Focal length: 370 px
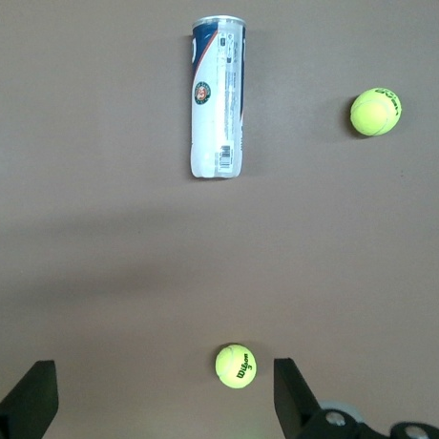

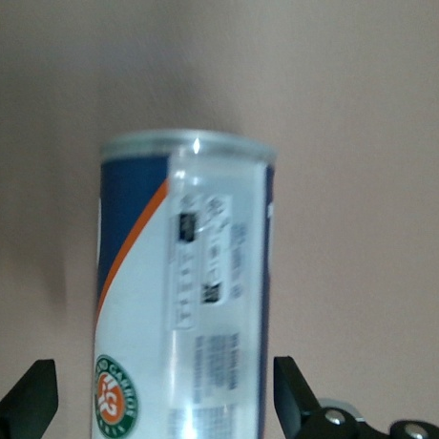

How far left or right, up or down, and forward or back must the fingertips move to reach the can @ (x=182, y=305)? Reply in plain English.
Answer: 0.8 cm right, 4.0 cm up and 3.9 cm back in the gripper frame.
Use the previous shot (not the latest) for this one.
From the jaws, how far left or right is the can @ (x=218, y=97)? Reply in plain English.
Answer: Around 5.2 cm right.
